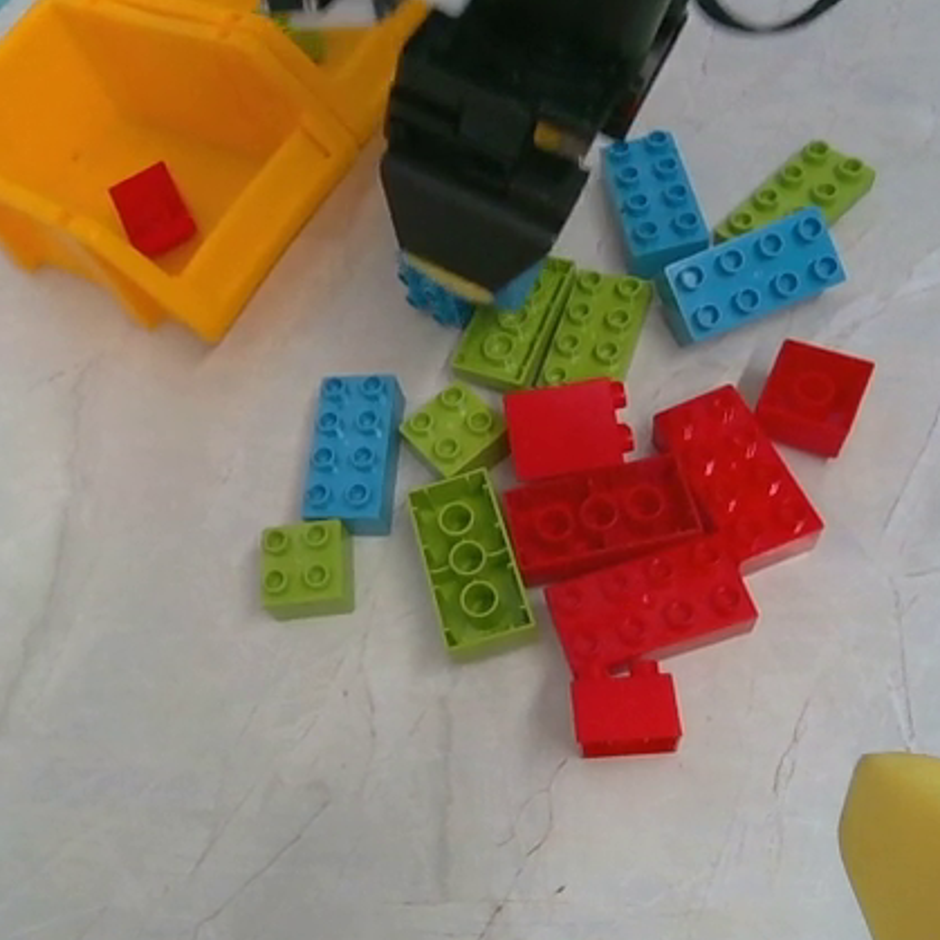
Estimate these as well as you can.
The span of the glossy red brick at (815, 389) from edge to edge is 31 millimeters.
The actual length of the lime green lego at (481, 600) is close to 67 millimeters.
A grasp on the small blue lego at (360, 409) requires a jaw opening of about 34 millimeters.
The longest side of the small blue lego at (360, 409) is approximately 61 millimeters.
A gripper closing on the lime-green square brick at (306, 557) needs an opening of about 34 millimeters.
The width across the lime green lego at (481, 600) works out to 31 millimeters.
